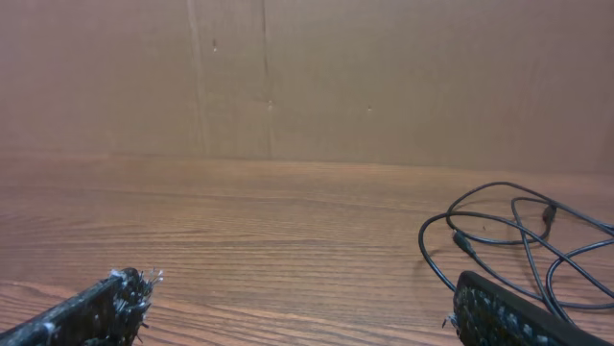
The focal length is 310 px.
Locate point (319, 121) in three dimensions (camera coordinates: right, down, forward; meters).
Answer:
(0.030, -0.097, 0.611)

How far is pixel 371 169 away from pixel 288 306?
1.148ft

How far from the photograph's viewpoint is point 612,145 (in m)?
0.54

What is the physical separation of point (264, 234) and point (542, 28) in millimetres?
542

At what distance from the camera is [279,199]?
0.51m

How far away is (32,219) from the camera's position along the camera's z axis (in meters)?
0.47

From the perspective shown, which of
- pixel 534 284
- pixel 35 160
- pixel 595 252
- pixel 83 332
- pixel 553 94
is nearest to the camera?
pixel 83 332

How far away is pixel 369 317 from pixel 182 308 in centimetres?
18.7

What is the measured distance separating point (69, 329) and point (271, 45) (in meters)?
0.57

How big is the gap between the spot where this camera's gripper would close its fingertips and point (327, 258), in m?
0.29

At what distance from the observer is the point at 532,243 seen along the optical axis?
391 millimetres

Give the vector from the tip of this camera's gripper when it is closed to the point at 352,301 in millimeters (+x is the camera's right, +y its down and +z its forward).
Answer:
(49, 98, 223)

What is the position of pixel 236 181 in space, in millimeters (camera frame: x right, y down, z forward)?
(-124, 18, 571)

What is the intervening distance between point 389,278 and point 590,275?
0.20 meters

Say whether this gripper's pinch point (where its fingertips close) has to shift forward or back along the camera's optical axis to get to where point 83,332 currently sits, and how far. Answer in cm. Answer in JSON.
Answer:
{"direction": "back", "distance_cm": 2.7}

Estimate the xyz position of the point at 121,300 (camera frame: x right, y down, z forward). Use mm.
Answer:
(-48, 34, 82)

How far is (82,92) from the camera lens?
0.67m

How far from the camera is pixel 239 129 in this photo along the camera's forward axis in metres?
0.64

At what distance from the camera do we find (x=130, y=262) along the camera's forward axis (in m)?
0.38

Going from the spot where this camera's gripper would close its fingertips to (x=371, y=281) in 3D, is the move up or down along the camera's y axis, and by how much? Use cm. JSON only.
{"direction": "down", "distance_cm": 8.6}

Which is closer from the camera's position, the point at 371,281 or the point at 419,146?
the point at 371,281

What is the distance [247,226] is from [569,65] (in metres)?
0.58

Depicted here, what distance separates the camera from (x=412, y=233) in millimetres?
417

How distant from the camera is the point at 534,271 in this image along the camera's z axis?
0.33 m

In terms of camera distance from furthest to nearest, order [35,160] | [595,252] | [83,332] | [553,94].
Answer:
[35,160]
[553,94]
[595,252]
[83,332]

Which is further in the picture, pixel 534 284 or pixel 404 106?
pixel 404 106

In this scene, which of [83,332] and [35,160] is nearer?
[83,332]
